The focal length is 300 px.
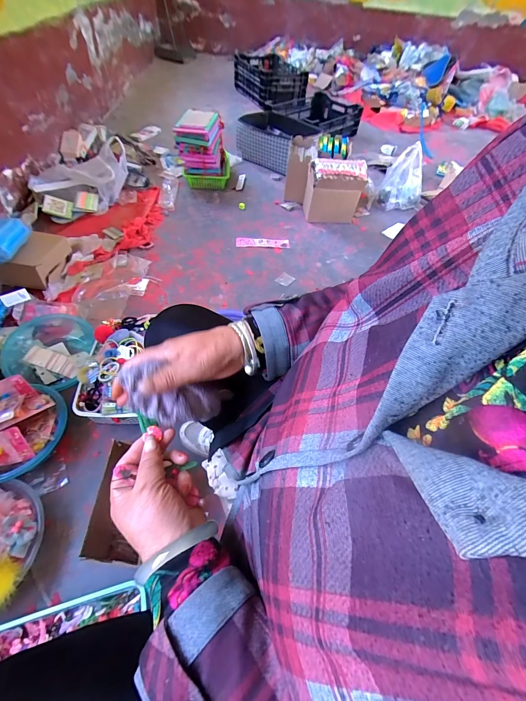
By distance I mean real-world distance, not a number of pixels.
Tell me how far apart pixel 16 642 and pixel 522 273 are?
867 mm

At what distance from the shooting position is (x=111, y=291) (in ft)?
3.436

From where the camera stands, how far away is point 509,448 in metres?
0.111

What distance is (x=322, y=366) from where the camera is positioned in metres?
0.244

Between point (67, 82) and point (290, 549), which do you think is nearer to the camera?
point (290, 549)

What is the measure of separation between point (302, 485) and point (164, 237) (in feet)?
4.333

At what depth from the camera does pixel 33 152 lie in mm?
1414

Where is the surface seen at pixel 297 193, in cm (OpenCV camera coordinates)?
(17.5, -79.9, 148.5)

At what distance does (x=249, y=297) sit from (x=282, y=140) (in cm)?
103.8

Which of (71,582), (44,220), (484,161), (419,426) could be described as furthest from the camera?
(44,220)

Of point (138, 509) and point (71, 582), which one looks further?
point (71, 582)

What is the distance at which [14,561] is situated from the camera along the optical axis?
1.804ft

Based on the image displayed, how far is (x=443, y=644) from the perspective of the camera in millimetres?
103

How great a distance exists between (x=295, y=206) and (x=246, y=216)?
260mm

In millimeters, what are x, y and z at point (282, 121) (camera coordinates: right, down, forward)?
(130, -1516, 1930)

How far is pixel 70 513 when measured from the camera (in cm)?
67.7

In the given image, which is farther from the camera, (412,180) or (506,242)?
(412,180)

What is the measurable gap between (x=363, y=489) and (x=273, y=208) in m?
1.566

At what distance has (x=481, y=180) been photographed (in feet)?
0.613

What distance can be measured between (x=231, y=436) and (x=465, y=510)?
33.9 centimetres

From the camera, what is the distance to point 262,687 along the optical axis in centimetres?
19.9

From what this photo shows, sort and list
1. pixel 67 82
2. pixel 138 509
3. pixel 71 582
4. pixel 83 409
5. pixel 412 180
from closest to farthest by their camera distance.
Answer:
pixel 138 509, pixel 71 582, pixel 83 409, pixel 412 180, pixel 67 82

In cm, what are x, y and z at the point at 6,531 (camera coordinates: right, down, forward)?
(-46.9, 33.0, 55.7)
